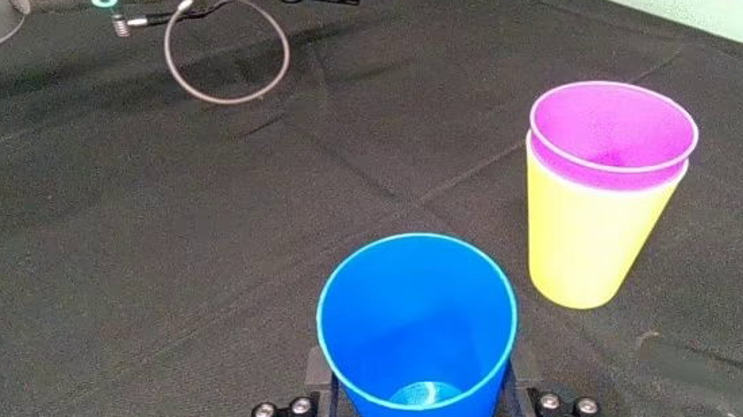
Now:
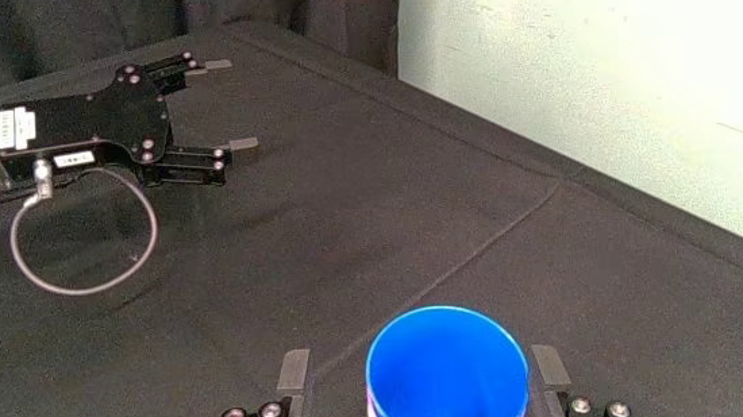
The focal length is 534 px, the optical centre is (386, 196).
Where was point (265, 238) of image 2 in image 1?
[382, 85]
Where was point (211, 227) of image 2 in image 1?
[328, 77]
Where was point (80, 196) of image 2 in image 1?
[203, 53]
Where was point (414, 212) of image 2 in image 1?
[529, 68]
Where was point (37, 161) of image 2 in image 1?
out of view
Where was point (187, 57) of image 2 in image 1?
out of view
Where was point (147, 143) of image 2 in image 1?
out of view
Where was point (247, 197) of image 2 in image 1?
[361, 55]
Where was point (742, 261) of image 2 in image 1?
out of view
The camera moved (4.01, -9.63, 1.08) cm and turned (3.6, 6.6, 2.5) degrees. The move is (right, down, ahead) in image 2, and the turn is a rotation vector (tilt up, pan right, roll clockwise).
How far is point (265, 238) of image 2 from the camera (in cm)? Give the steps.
Match in image 1: (382, 85)
Lens distortion: small
Corrected for the turn = (382, 85) rotated by (-3.6, -6.6, -2.5) degrees = (316, 120)
Shift in y = 120 - 238 = -118 px
Pixels from centre = 120 - 196 = -76 px
Depth = (focal length * move down - pixels from centre * move ahead) / shift = (534 * (-9.63) - (-76) * 1.08) / (-118) = (-5142.42 - (-82.08)) / (-118) = -5060.34 / (-118) = 42.9 cm
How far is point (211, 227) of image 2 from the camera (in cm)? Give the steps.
Match in image 1: (328, 77)
Lens distortion: small
Corrected for the turn = (328, 77) rotated by (-3.6, -6.6, -2.5) degrees = (261, 114)
Shift in y = 114 - 227 = -113 px
Pixels from centre = 114 - 196 = -82 px
Depth = (focal length * move down - pixels from centre * move ahead) / shift = (534 * (-9.63) - (-82) * 1.08) / (-113) = (-5142.42 - (-88.56)) / (-113) = -5053.86 / (-113) = 44.7 cm
